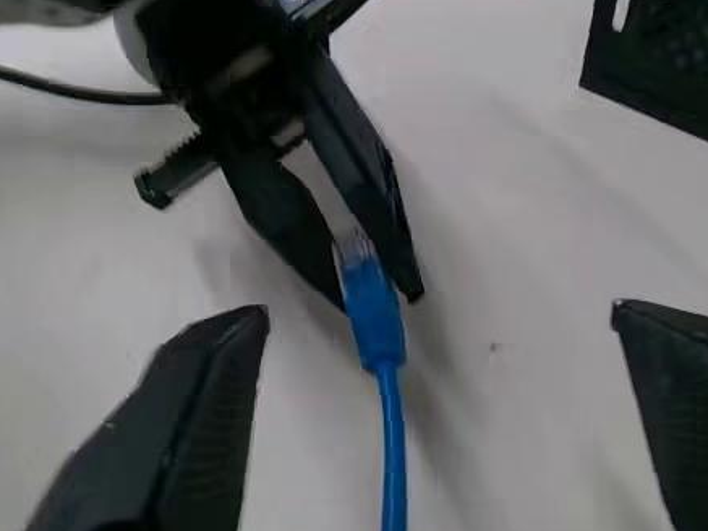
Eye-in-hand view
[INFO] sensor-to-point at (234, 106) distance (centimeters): 17.7
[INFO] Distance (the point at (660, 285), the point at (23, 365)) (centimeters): 21.9
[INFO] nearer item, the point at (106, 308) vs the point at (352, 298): point at (352, 298)
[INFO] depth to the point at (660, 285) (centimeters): 21.7
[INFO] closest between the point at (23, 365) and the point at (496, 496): point at (496, 496)
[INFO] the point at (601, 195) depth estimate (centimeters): 24.7
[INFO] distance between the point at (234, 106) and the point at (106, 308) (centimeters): 9.6
